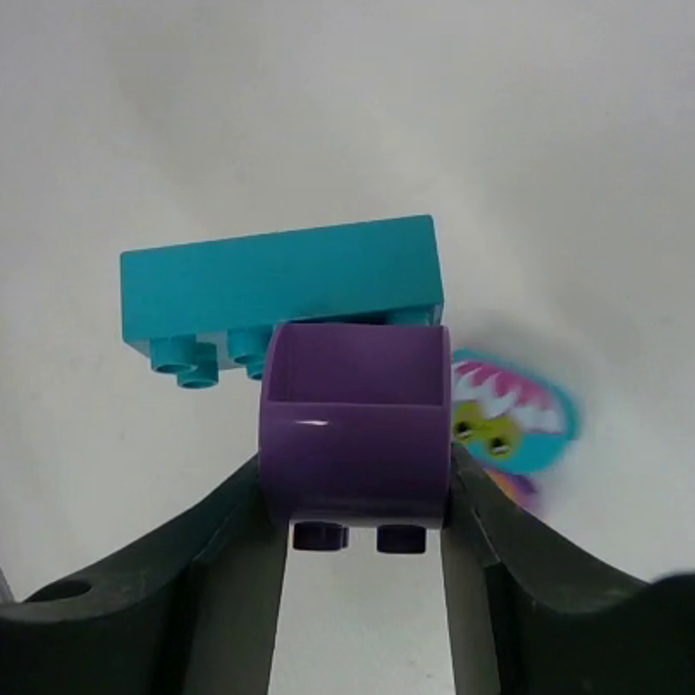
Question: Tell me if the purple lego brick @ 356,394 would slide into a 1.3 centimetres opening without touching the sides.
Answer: no

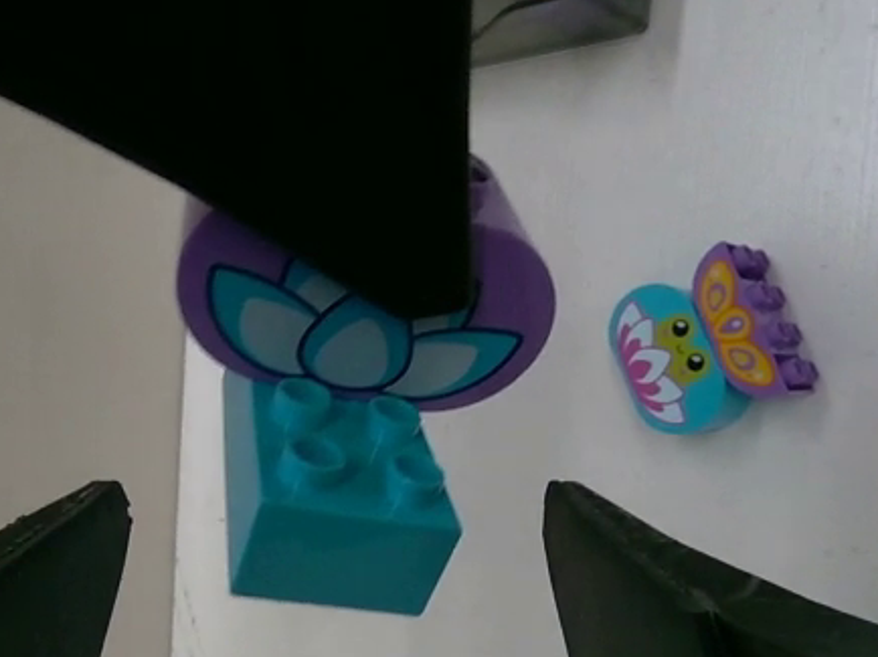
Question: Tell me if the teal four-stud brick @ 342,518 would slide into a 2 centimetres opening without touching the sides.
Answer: no

